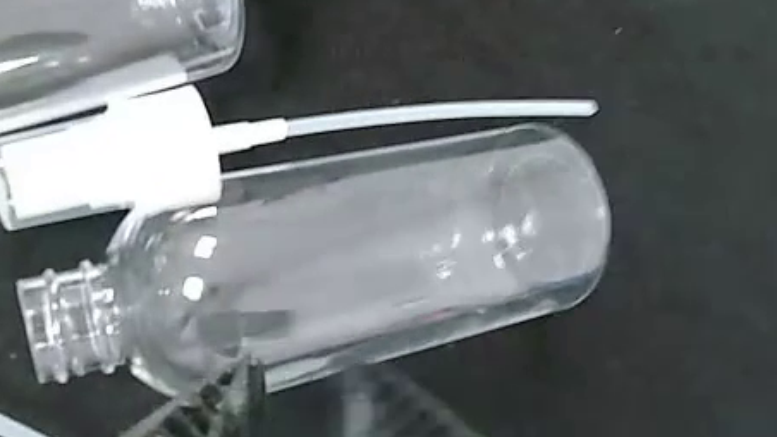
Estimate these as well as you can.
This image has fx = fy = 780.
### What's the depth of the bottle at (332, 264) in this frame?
Approx. 0.138 m.

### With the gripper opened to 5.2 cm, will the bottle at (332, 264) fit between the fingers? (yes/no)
Yes.

